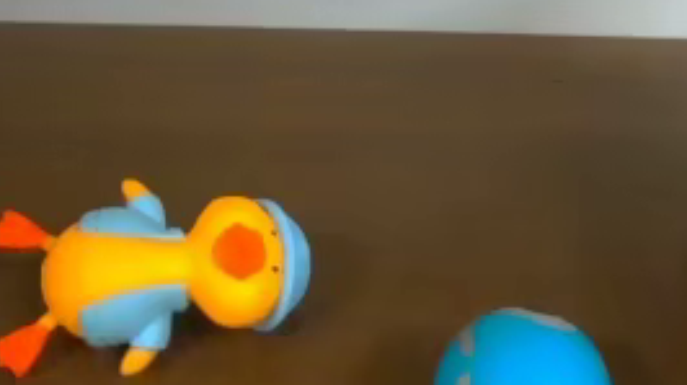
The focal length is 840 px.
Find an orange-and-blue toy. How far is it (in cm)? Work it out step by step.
Location: (127, 270)
Endpoints: (42, 277), (308, 277)
Size in the image = 308 - 42 = 266 px
Physical size ≈ 10.0 cm
Depth = focal length * physical size / size in the image = 840 * 10.0 / 266 = 31.6 cm
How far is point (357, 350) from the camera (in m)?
0.341
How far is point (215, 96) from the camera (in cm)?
52.5
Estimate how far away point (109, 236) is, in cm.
31.6
